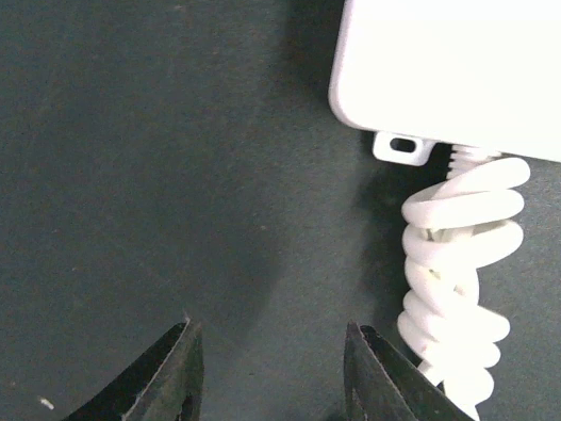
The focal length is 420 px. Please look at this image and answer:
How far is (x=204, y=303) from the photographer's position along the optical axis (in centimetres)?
14.0

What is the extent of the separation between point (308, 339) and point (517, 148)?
0.09 metres

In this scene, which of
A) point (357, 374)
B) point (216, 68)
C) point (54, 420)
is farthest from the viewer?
point (54, 420)

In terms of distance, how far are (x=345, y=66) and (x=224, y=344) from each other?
0.10m

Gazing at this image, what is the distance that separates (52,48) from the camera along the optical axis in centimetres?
12.5

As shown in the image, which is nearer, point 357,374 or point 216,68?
point 357,374

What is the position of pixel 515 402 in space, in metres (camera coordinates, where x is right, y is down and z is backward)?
(0.078, 0.063, -0.140)

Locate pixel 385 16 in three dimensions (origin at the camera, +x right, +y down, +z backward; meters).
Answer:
(0.023, -0.042, -0.089)

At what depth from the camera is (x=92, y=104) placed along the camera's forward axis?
12.8 centimetres

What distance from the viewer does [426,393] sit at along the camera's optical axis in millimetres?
65

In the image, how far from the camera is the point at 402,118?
93 mm

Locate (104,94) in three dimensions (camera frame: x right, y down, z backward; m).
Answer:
(-0.054, -0.036, -0.127)

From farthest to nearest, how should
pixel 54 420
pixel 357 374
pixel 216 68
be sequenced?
pixel 54 420, pixel 216 68, pixel 357 374

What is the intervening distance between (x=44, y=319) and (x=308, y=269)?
3.76 inches

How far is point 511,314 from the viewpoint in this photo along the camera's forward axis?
0.13 m

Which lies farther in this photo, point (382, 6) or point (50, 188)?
point (50, 188)

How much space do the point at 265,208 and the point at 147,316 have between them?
0.185 feet

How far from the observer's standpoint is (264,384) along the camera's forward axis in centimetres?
14.5

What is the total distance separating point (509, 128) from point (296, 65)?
0.195 ft

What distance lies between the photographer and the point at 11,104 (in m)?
0.13

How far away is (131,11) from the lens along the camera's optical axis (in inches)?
4.75

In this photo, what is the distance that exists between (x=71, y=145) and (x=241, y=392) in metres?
0.10

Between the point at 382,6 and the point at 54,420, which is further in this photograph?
the point at 54,420
